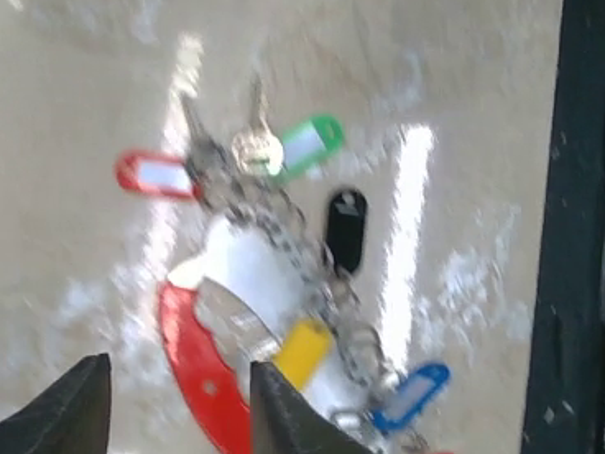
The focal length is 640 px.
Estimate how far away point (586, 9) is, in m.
0.348
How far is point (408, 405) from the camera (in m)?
0.330
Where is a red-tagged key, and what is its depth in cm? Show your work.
Location: (158, 175)
Edge pixels: (115, 168), (190, 179)
Size in the image = sqrt((190 - 115)**2 + (179 - 168)**2) = 76 px
Physical size ~ 4.1 cm
Depth = focal length * physical size / size in the image = 640 * 4.1 / 76 = 34.5 cm
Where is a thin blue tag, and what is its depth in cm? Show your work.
Location: (428, 380)
Edge pixels: (378, 430), (442, 366)
Size in the image = sqrt((442 - 378)**2 + (430 - 366)**2) = 91 px
Physical size ~ 4.7 cm
Depth = focal length * physical size / size in the image = 640 * 4.7 / 91 = 33.1 cm
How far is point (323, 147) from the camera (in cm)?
34.5
